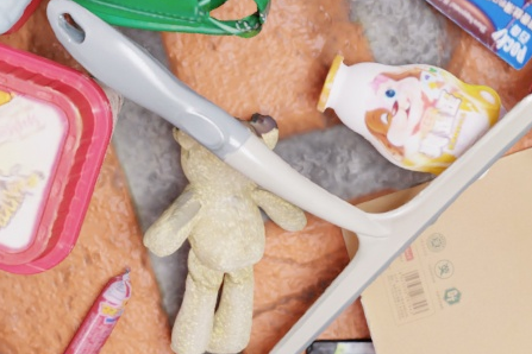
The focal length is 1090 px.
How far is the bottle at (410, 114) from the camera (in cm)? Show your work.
Edge pixels: (331, 62), (493, 125)
True span ≈ 10.3 cm
Apparent span = √((493 − 331)² + (125 − 62)²) = 174 px
Distance = focal length × true span / apparent span = 1090 × 10.3 / 174 = 64.5 cm
